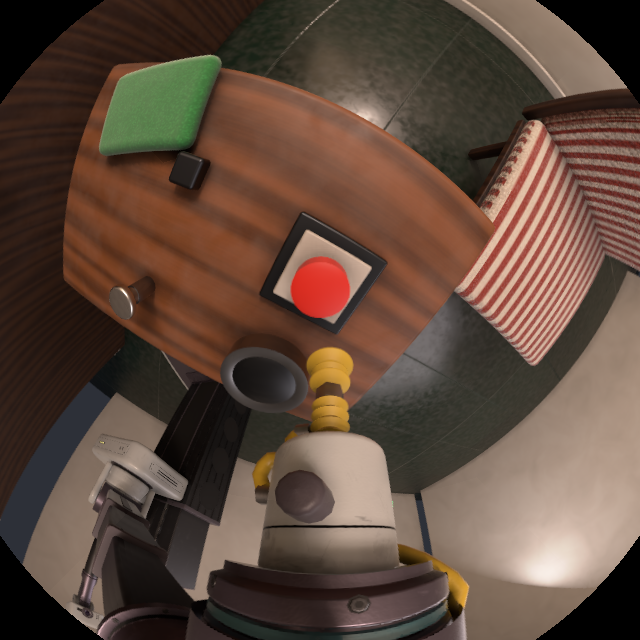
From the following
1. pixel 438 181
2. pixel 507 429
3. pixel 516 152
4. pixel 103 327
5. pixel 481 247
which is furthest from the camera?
pixel 507 429

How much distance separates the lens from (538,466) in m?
1.23

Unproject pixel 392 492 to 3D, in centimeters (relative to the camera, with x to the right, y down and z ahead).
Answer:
(96.2, 228.9, 238.8)

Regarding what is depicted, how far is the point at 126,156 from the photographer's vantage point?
0.17 metres

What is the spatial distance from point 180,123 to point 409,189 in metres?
0.24

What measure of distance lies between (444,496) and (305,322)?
3270 mm

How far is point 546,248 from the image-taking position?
47.3cm

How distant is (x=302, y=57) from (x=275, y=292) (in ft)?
3.89

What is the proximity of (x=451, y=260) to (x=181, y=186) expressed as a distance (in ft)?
0.99

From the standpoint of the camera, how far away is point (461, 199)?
0.641 feet

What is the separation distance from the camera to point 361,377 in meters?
0.31

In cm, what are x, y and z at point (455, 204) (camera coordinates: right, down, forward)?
(14.6, -12.4, 19.9)

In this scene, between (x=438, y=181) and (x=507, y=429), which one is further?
(x=507, y=429)

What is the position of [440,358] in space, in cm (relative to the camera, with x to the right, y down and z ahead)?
(74.1, 23.7, 128.5)

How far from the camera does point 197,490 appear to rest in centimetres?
55.6

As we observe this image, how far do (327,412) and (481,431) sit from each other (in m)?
2.52

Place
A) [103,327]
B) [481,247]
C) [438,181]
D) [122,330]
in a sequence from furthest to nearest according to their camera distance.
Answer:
1. [122,330]
2. [103,327]
3. [481,247]
4. [438,181]

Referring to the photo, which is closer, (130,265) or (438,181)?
(438,181)

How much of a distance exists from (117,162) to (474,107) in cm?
137.4

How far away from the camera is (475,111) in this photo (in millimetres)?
611

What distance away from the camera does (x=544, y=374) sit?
4.547 feet

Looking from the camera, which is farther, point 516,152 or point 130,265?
point 516,152

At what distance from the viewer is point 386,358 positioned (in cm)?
29.5
